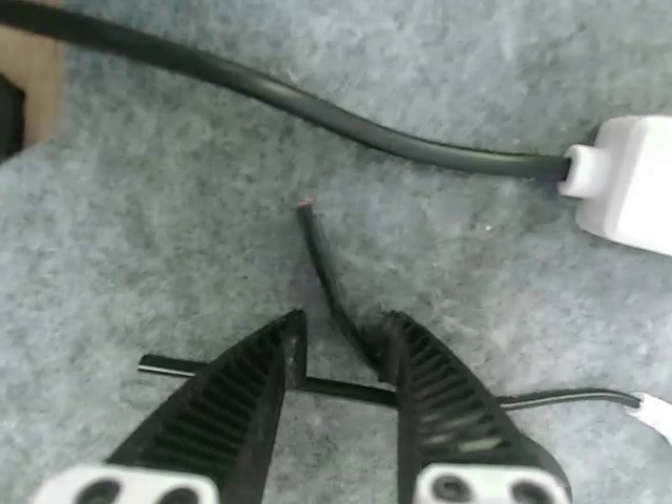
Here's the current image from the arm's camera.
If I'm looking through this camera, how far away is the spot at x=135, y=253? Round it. Roughly 14 cm.
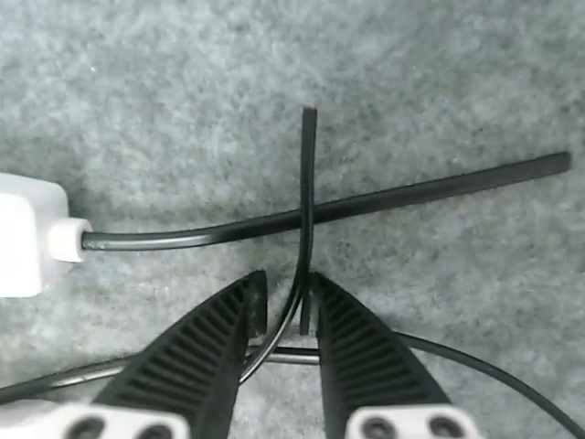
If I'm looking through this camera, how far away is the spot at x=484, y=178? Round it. Roughly 13 cm.
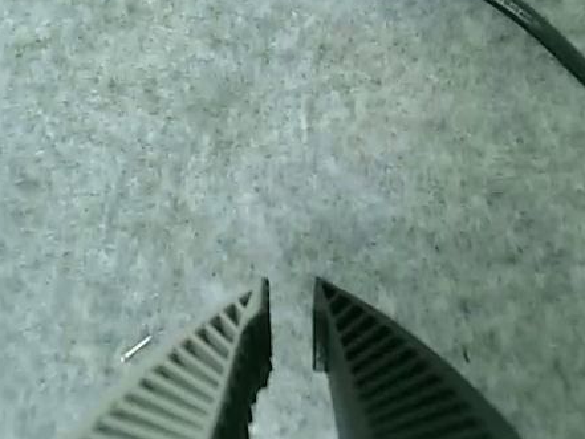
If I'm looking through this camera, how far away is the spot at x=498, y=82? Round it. Roughly 14 cm.
